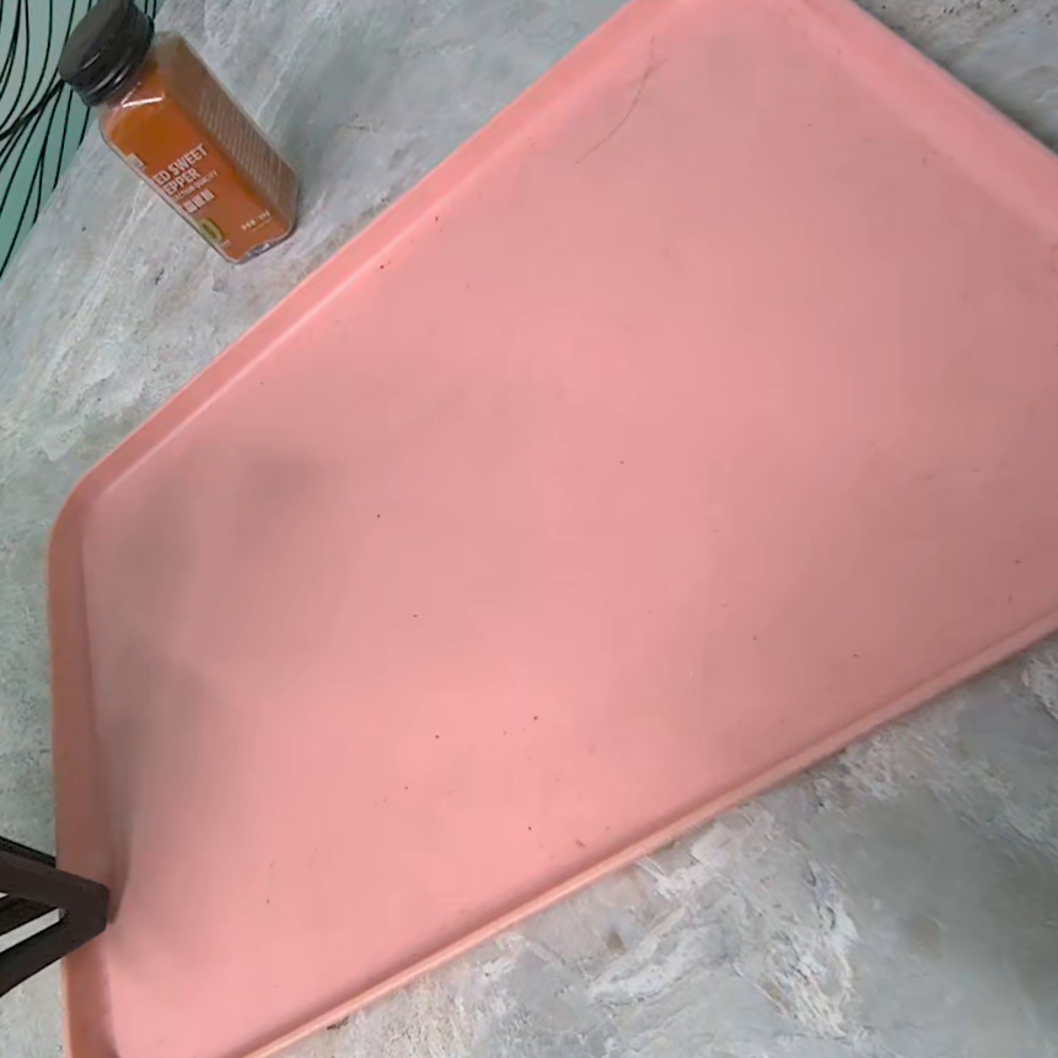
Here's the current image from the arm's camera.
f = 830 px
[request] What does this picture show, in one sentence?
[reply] A large pink tray and a small bottle of orange-red spice with a black cap lie on a mottled grey surface, with part of a dark gripper at the left edge.
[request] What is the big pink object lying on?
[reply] It is lying on a mottled grey, stone-look surface.
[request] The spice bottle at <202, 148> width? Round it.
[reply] About 5 centimetres.
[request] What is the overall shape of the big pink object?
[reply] It is a rectangle with rounded corners and a raised rim.
